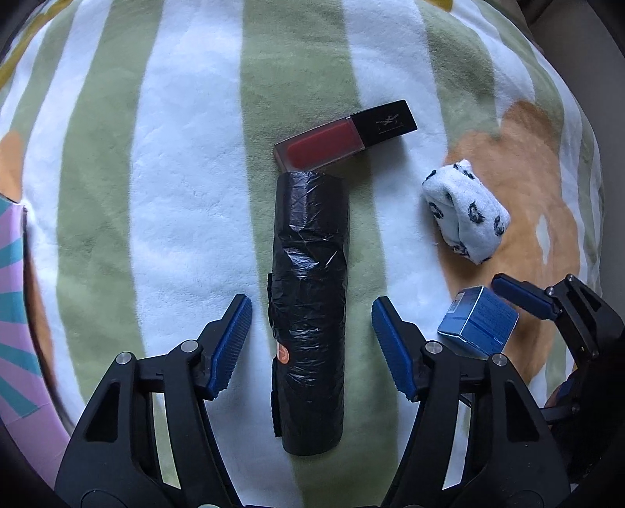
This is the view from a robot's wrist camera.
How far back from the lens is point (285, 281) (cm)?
10.3

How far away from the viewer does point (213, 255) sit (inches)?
4.4

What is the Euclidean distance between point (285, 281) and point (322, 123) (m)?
0.088

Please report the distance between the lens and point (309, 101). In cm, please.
12.3

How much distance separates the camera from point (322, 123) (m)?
0.125

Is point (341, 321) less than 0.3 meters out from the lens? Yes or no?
yes

